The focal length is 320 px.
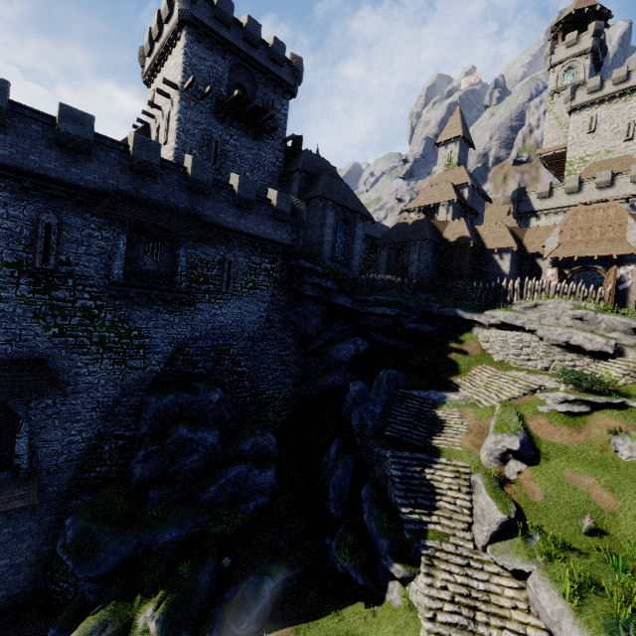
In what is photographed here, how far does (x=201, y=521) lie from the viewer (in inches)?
617

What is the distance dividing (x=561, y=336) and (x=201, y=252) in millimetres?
24392

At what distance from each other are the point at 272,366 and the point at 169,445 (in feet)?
29.8

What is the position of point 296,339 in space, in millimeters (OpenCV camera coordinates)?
(-1680, 1680, 25000)

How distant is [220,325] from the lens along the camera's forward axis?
2131cm

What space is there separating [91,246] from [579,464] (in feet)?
83.6

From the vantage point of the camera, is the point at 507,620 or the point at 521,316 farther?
the point at 521,316

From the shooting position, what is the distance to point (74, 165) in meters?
15.3

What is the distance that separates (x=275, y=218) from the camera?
22875 mm

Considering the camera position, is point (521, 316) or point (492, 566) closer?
point (492, 566)

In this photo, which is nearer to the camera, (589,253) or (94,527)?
(94,527)

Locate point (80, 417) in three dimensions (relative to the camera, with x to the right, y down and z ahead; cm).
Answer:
(-1232, 519, 1653)

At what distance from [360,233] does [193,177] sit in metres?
15.7

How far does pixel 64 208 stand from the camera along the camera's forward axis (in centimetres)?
1546

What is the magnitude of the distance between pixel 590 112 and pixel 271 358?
55.4 m

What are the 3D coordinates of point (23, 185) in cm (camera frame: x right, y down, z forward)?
(-1317, -593, 1421)

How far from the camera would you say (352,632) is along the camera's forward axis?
40.9 ft

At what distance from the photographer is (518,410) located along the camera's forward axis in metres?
17.5

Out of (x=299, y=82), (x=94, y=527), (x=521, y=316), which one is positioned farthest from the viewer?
(x=299, y=82)

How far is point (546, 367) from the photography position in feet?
72.5

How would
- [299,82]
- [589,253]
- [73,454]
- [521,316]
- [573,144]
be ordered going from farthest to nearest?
[573,144] > [299,82] > [589,253] > [521,316] > [73,454]

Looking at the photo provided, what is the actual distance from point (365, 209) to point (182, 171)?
56.1 feet

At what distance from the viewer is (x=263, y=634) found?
44.1 feet
